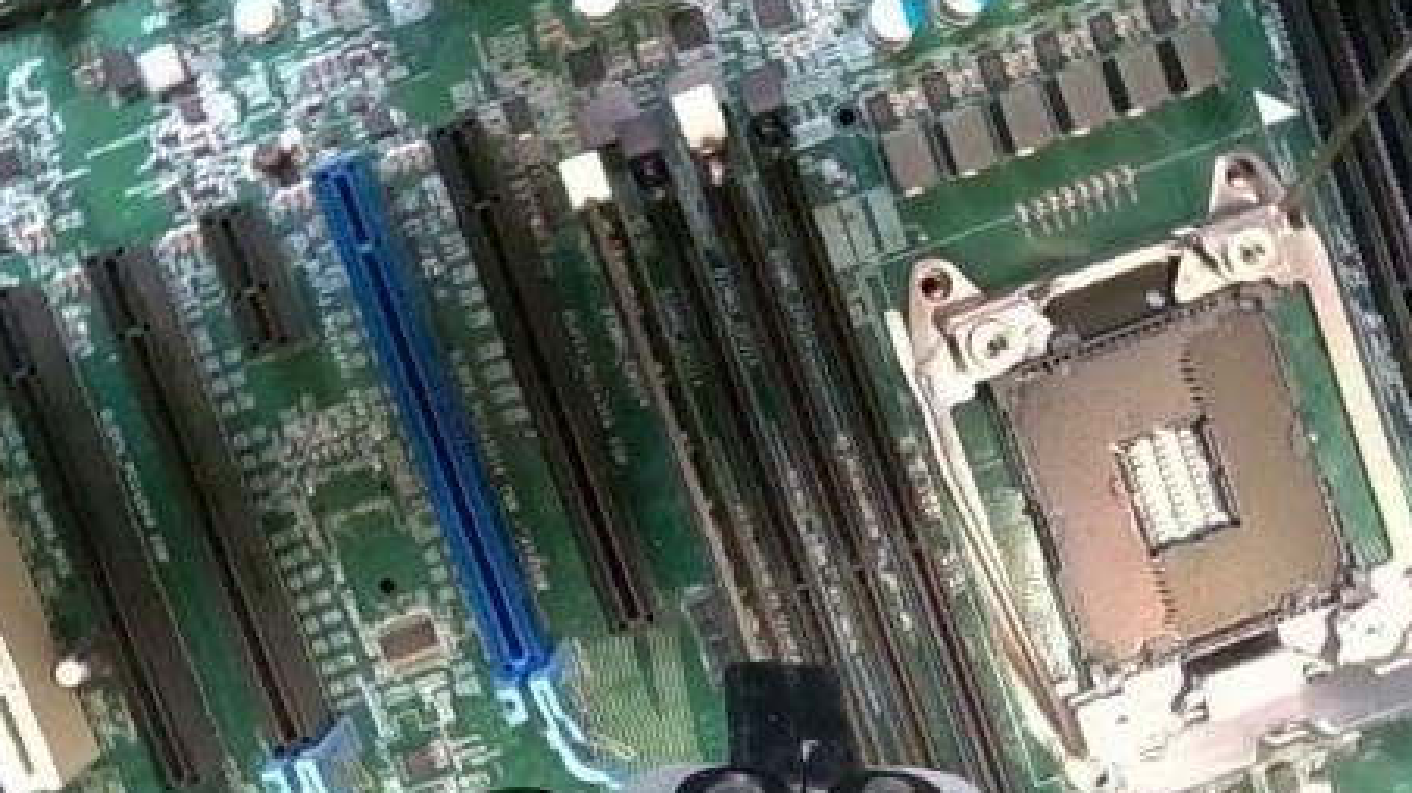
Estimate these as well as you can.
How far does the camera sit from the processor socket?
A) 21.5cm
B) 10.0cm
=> A)
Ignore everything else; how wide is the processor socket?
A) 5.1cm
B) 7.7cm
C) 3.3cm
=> B)
